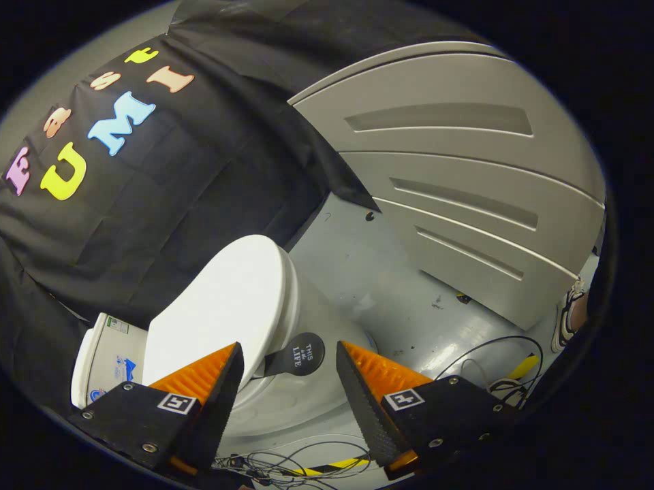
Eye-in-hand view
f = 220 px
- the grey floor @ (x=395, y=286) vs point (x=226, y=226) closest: grey floor @ (x=395, y=286)
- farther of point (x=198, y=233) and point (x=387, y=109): point (x=198, y=233)
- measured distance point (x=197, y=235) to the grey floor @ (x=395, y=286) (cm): 92.0
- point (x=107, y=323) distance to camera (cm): 30.3
